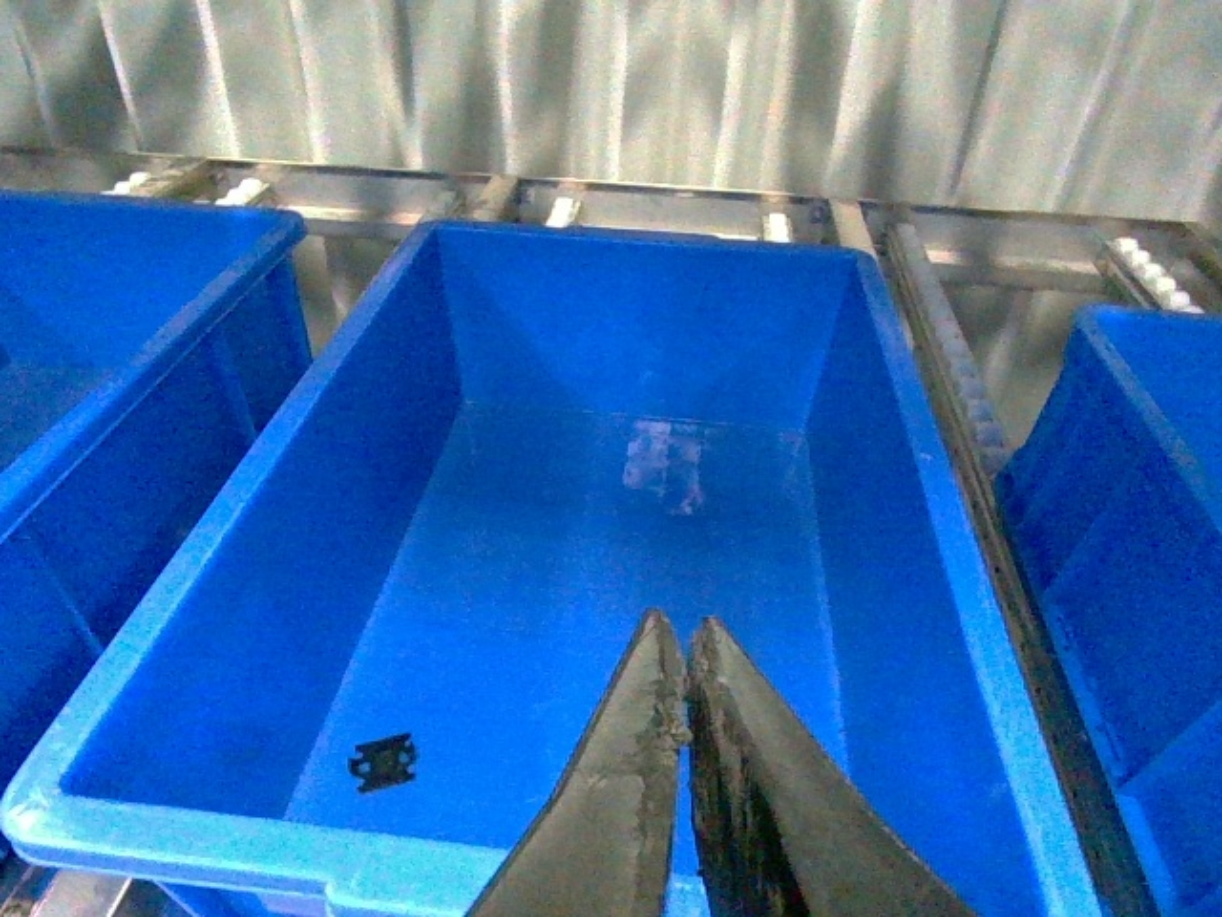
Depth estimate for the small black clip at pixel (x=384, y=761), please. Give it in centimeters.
About 42.8 cm from the camera.

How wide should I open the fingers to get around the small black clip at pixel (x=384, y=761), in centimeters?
Best guess: 3.8 cm.

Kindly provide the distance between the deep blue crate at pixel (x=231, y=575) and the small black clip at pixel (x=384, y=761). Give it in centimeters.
Roughly 14.8 cm in a straight line.

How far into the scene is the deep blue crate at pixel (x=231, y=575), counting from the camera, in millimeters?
Its depth is about 349 mm.

